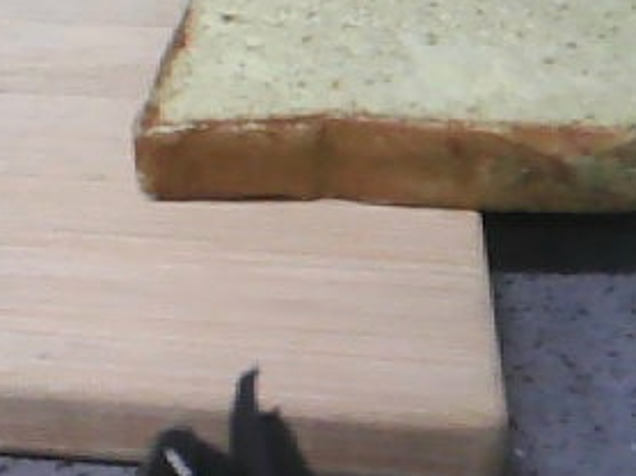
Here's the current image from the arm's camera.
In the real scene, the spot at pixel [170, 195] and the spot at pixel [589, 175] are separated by 9 cm, point to point.
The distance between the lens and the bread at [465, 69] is 26 cm.
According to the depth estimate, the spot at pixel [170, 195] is 24 cm from the camera.
